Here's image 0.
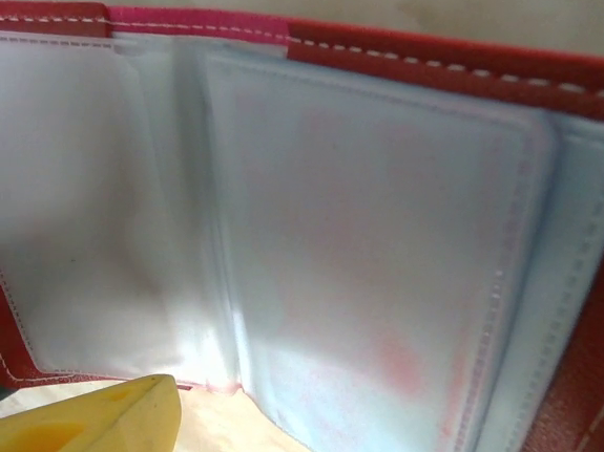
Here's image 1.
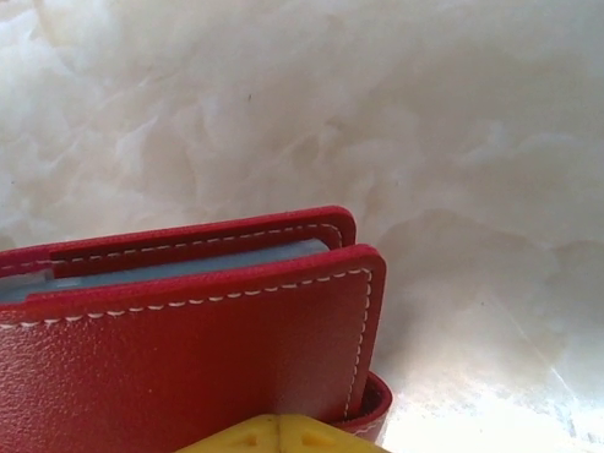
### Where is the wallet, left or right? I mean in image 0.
right

